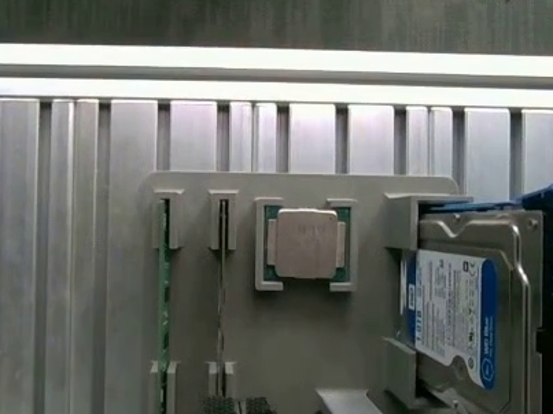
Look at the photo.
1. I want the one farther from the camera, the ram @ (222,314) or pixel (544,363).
the ram @ (222,314)
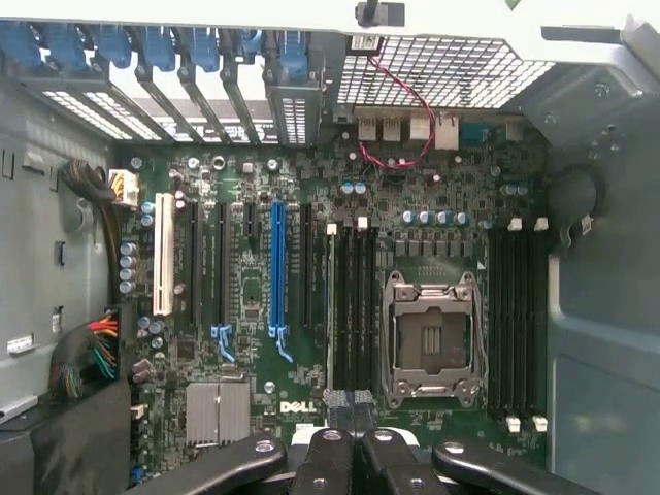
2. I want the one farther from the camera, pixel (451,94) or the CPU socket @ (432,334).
the CPU socket @ (432,334)
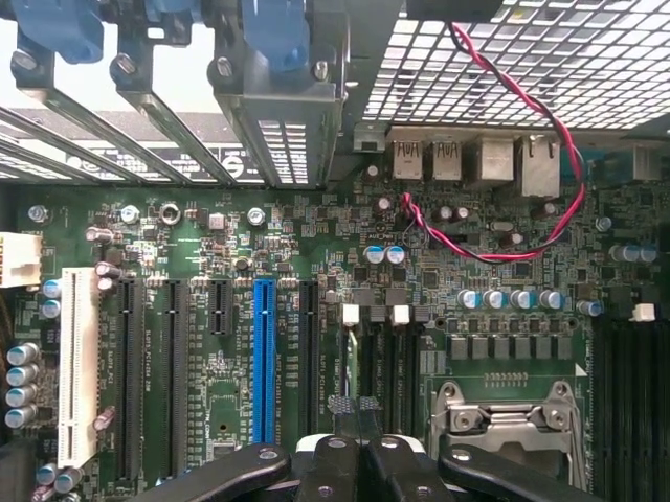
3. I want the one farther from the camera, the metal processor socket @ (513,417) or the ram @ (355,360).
the metal processor socket
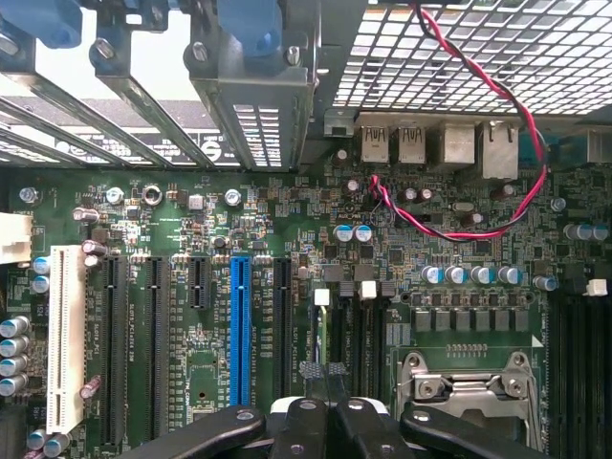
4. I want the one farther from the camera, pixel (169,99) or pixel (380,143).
pixel (380,143)
